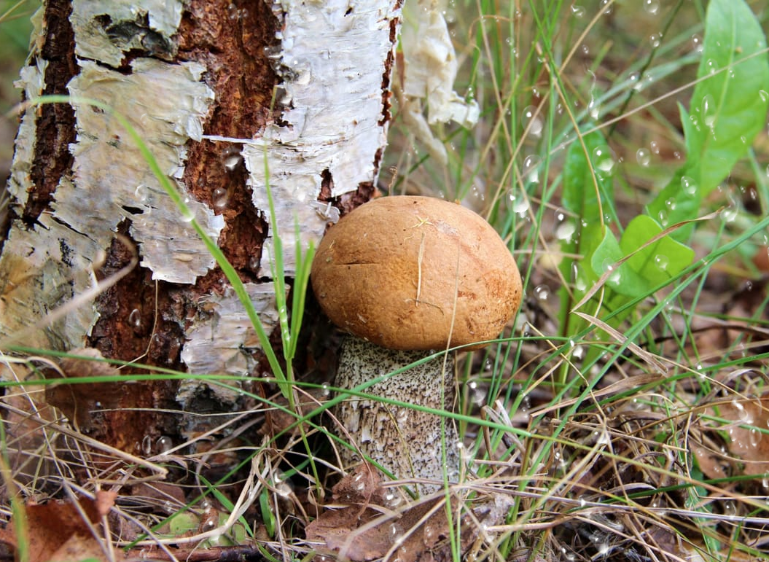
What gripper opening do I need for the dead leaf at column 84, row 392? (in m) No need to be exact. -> Looks like 0.03 m.
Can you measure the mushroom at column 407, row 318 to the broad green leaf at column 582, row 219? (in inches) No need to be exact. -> 5 in or so.
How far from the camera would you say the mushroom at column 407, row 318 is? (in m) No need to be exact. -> The mushroom at column 407, row 318 sits about 0.30 m away.
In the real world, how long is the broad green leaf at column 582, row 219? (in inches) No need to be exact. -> It measures roughly 4 in.
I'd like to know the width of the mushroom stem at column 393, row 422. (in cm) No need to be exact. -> Probably around 5 cm.
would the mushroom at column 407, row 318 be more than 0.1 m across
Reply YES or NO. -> NO
